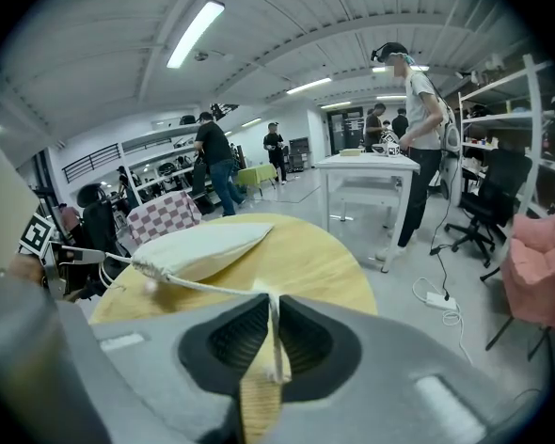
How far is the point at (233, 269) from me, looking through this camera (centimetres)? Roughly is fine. It's about 26 centimetres away.
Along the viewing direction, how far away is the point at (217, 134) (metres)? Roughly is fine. I'd estimate 1.88 metres.
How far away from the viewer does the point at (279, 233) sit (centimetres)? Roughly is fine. About 35 centimetres.
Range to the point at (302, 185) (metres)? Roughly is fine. The camera is 3.48 metres from the point at (302, 185).
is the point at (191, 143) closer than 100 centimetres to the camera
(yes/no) no
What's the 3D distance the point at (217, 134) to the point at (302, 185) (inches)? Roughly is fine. roughly 89 inches
